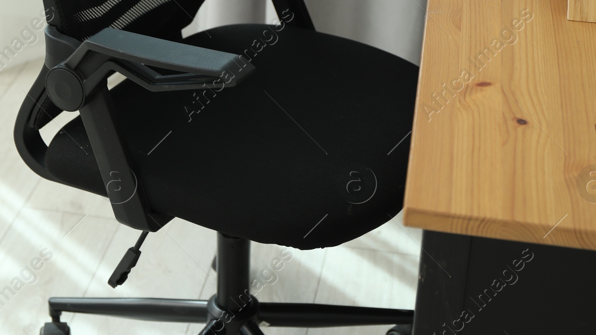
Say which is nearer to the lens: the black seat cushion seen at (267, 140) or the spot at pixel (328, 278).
The black seat cushion seen at (267, 140).
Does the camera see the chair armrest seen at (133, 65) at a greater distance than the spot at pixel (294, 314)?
No.
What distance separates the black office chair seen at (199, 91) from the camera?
Roughly 1.84 meters.
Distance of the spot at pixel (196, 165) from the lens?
Roughly 1.69 meters.
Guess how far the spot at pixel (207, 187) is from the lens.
Roughly 1.66 meters.
